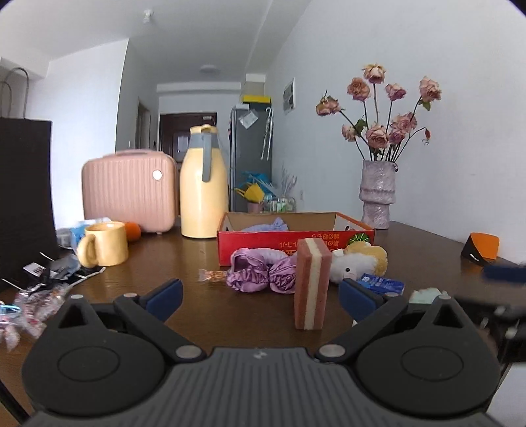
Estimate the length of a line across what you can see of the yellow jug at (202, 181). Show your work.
True size ≈ 13.3 cm
Endpoints: (179, 182), (227, 181)
Apparent size = √((227 − 179)² + (182 − 181)²) = 48 px
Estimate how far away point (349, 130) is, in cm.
79.3
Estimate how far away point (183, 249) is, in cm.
55.4
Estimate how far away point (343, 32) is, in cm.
117.2
